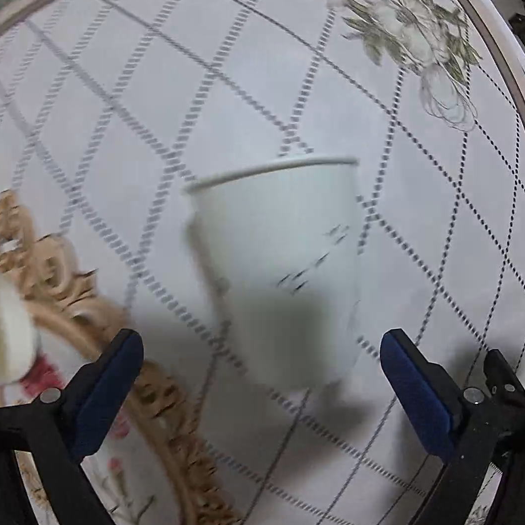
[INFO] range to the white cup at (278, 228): 10 cm
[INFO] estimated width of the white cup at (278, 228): 5 cm
